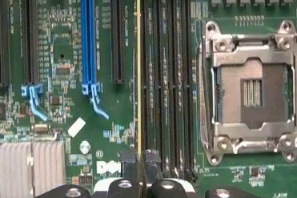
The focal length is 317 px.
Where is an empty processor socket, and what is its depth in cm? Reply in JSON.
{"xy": [253, 94], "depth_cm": 22.6}
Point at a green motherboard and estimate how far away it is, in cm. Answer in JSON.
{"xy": [66, 22], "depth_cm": 22.4}
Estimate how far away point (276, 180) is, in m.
0.229
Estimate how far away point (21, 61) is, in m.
0.223
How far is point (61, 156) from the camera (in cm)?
21.5
